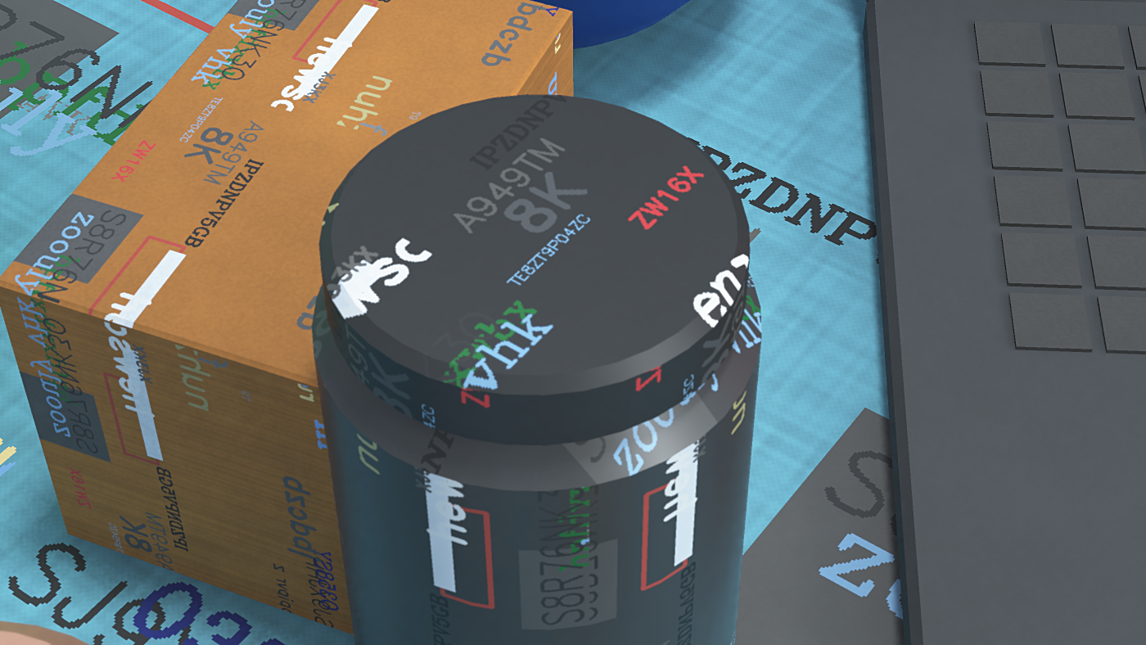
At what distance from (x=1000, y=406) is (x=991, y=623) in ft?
0.181

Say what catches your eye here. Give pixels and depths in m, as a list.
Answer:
- jar (539,380): 0.291 m

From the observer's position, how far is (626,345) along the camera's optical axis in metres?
0.295

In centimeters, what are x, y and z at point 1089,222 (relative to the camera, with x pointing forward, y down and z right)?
(46.1, -2.3, 11.6)

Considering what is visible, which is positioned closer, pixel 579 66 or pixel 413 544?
pixel 413 544

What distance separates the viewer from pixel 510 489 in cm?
30.2

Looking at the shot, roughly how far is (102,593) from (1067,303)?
21.1cm

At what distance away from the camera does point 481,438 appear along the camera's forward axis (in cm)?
29.9

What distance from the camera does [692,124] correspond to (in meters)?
0.505

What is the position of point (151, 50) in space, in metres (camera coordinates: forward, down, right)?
(0.526, -0.070, -0.108)

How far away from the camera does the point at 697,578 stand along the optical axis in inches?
13.24

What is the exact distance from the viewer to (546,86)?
416 mm

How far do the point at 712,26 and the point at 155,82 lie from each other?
14.3 cm

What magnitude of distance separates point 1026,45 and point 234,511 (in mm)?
236

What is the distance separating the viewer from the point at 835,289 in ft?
1.526

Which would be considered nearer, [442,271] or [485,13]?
[442,271]

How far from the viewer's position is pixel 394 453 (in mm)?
307

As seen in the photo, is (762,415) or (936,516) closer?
(936,516)
